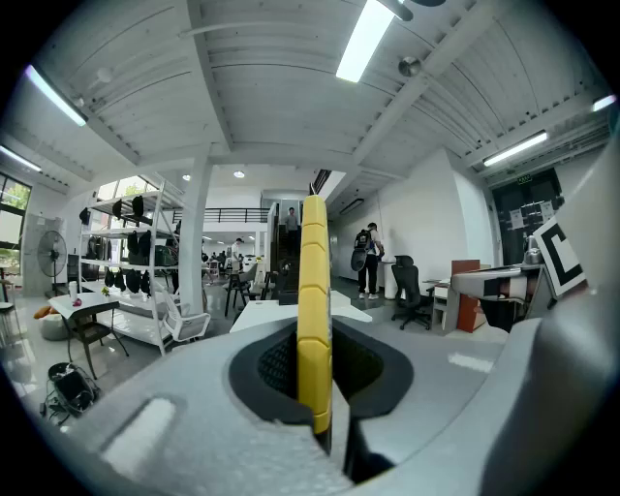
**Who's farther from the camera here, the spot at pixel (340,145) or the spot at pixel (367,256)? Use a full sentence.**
Measured from the camera, the farther of the spot at pixel (340,145) and the spot at pixel (367,256) is the spot at pixel (367,256).

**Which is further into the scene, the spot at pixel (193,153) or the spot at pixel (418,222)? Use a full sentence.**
As for the spot at pixel (193,153) and the spot at pixel (418,222), the farther away is the spot at pixel (418,222).

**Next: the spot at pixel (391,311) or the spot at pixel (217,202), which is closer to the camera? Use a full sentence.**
Of the spot at pixel (391,311) and the spot at pixel (217,202), nearest the camera position is the spot at pixel (391,311).

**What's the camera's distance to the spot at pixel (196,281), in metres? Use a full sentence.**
The distance from the camera to the spot at pixel (196,281) is 1.58 meters.

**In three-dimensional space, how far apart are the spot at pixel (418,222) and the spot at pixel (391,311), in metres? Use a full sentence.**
The estimated distance from the spot at pixel (391,311) to the spot at pixel (418,222) is 1.69 meters.

